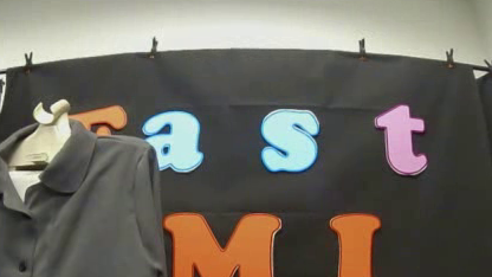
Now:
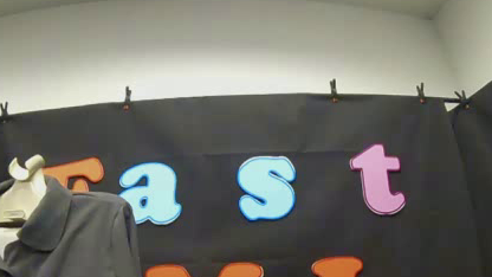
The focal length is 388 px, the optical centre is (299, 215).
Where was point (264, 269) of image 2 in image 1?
[282, 221]
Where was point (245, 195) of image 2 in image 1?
[268, 147]
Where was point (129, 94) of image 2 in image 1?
[155, 44]
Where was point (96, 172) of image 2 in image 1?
[119, 119]
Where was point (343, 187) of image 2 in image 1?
[366, 144]
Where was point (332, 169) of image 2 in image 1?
[357, 126]
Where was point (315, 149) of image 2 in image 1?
[340, 105]
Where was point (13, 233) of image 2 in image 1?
[35, 176]
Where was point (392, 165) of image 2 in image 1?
[416, 126]
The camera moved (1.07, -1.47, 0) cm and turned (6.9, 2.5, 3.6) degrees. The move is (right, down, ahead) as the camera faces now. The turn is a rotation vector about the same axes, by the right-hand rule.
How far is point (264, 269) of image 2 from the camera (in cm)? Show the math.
Same point in image 1: (282, 221)
Lens distortion: too large to triangulate
Estimated depth: about 128.9 cm
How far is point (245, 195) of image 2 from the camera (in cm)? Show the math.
Same point in image 1: (268, 147)
Lens distortion: too large to triangulate
Estimated depth: about 136.8 cm
